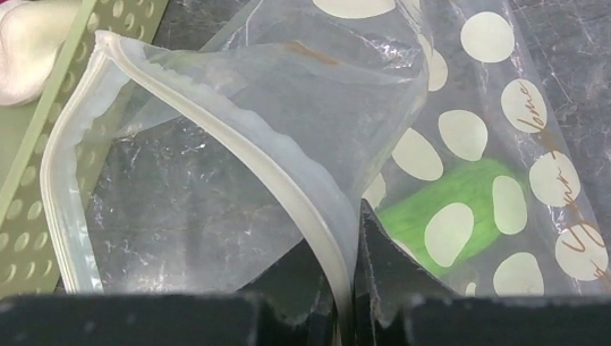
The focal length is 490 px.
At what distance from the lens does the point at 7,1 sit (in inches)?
11.34

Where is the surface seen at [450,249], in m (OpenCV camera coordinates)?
(0.081, 0.042, 0.267)

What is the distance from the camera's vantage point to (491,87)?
287 millimetres

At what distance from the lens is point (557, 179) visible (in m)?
0.28

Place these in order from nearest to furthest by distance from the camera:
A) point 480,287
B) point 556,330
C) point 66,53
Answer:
point 556,330 → point 66,53 → point 480,287

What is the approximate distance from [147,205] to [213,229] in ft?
0.13

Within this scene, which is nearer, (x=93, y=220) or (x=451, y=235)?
(x=451, y=235)

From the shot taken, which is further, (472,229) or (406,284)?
(472,229)

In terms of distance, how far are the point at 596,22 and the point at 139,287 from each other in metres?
0.32

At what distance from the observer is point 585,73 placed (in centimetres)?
28.4

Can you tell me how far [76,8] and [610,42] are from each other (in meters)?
0.31

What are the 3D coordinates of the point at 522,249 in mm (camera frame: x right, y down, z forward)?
(125, 44, 272)

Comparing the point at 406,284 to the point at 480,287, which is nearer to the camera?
the point at 406,284

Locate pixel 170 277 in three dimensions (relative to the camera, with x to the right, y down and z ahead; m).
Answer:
(-0.075, 0.058, 0.286)

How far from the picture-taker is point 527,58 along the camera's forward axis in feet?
0.94

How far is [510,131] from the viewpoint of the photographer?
11.07 inches

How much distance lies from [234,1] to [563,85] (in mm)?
209

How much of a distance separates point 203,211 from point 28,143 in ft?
0.33

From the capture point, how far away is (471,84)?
289 millimetres

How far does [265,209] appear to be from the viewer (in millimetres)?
287

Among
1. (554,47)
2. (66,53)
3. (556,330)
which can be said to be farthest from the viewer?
(554,47)

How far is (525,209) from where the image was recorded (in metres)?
0.28

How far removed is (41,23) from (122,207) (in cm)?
10.7
